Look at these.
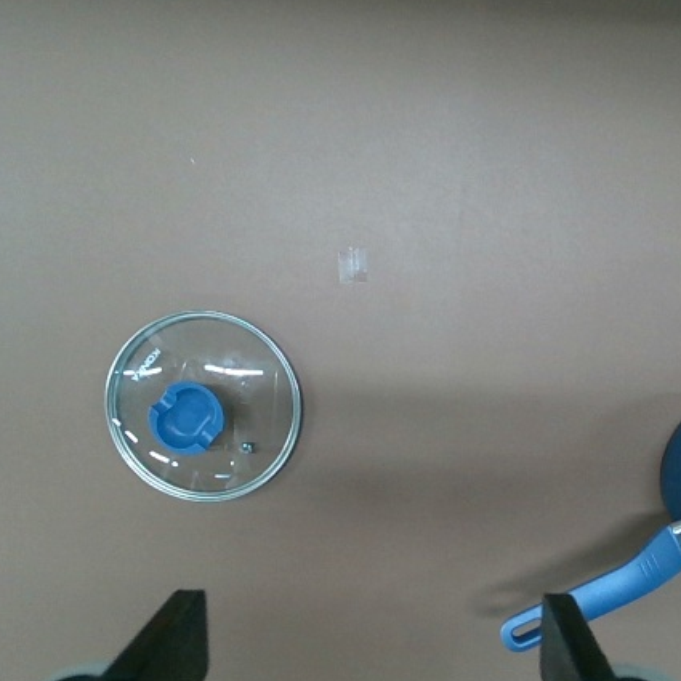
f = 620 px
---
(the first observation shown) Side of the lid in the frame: left.
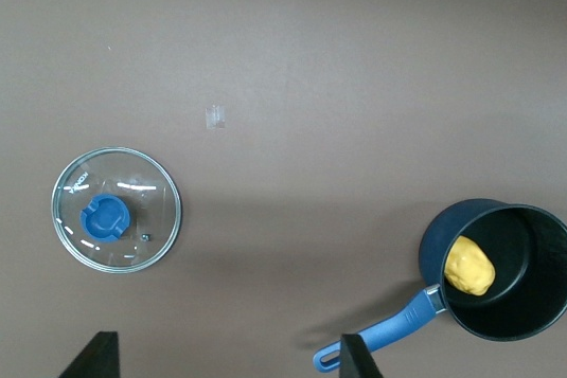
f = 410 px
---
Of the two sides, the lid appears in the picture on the left.
